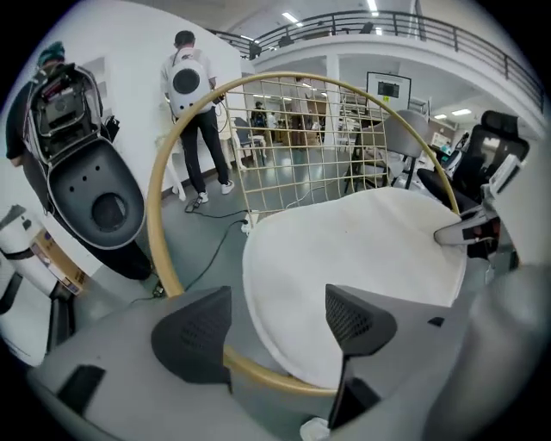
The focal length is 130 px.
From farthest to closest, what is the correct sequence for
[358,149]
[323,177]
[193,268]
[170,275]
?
[323,177] > [358,149] > [193,268] > [170,275]

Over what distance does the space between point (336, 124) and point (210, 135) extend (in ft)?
8.673

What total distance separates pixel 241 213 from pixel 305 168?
1297mm

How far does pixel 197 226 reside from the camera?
96.9 cm

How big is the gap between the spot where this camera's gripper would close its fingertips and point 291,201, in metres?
1.134

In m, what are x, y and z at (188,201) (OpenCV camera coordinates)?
(-0.996, -0.241, 1.291)

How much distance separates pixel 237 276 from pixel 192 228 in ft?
2.000

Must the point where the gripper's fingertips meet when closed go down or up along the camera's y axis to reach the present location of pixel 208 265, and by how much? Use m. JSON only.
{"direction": "down", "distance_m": 0.203}

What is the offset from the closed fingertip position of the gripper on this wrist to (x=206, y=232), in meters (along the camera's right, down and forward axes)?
(-0.544, 0.026, 0.796)

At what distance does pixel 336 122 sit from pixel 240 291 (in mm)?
3347

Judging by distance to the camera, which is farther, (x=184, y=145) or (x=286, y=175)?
(x=286, y=175)

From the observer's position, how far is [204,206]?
1.186 meters

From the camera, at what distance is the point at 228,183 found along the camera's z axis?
137.4 centimetres

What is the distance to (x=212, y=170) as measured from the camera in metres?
1.844

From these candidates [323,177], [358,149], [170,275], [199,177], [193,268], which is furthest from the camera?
[323,177]

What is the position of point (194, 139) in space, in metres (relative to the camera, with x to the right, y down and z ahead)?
(-0.819, -0.821, 1.021)

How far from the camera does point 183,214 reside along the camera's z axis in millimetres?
1113

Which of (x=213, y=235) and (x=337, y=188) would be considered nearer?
(x=213, y=235)

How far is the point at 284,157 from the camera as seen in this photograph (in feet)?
7.922

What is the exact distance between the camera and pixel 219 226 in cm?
95.6

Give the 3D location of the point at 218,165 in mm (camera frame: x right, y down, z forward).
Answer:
(-615, -589, 1219)

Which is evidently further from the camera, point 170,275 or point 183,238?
point 183,238

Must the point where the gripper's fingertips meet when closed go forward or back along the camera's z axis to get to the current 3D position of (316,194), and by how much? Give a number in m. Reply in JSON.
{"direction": "forward", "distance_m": 1.134}

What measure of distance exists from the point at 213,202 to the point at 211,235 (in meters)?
0.473

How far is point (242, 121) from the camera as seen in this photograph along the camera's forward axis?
1747mm

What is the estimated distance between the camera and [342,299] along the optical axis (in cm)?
8.3

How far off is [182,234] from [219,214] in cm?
34.5
